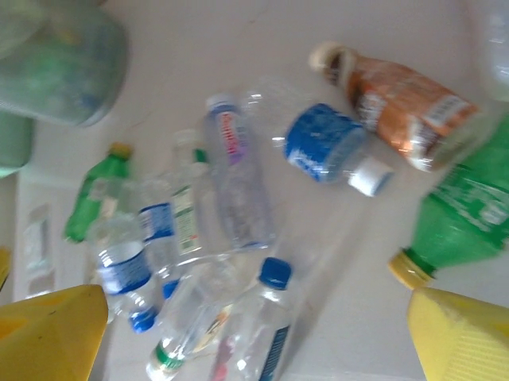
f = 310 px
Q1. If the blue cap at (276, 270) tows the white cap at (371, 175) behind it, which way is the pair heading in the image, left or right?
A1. Left

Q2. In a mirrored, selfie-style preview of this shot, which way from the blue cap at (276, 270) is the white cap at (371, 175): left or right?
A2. Left

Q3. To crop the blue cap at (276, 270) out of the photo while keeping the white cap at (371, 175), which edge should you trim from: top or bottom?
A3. Bottom

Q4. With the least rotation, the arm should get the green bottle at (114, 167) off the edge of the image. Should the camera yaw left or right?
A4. Right

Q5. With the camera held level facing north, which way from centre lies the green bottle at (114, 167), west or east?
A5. West

